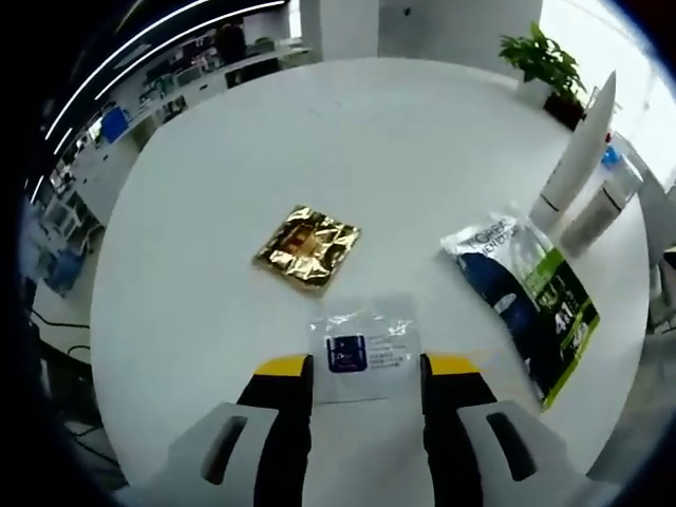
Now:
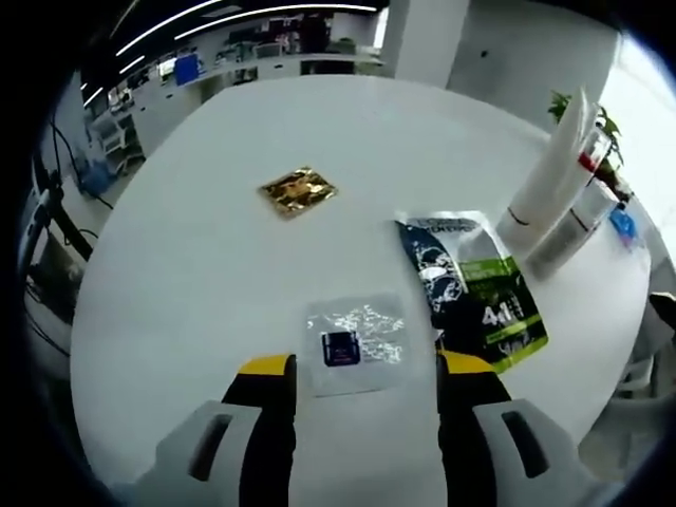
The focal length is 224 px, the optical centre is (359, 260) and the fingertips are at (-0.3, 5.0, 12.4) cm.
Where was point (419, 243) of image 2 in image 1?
[482, 272]
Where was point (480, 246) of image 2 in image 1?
[528, 249]
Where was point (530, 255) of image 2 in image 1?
[563, 235]
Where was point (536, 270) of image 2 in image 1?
[573, 252]
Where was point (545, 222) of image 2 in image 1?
[576, 202]
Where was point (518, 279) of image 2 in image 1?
[566, 269]
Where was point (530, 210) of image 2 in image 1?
[565, 196]
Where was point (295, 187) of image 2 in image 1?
[302, 243]
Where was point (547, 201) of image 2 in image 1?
[581, 184]
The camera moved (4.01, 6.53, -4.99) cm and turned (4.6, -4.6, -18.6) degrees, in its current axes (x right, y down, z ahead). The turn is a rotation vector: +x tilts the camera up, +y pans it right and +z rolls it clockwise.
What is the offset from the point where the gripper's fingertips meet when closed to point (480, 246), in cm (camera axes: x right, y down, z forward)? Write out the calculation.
Same point in image 1: (528, 249)
Lens distortion: too large to triangulate
Depth by eye: about 19.4 cm
Right of the camera: about 11.6 cm
Down from the camera: about -1.3 cm
Offset = (right, down, depth) - fingertips = (11.6, -1.3, 19.4) - (-0.3, 5.0, 12.4) = (11.9, -6.3, 7.0) cm
If I closed now, would that point be between the fingertips? no
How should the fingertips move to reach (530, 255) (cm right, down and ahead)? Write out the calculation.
Same point in image 1: (563, 235)
Lens distortion: too large to triangulate
Depth by eye: about 19.4 cm
Right of the camera: about 18.8 cm
Down from the camera: about -0.6 cm
Offset = (right, down, depth) - fingertips = (18.8, -0.6, 19.4) - (-0.3, 5.0, 12.4) = (19.1, -5.6, 7.0) cm
If I closed now, would that point be between the fingertips? no
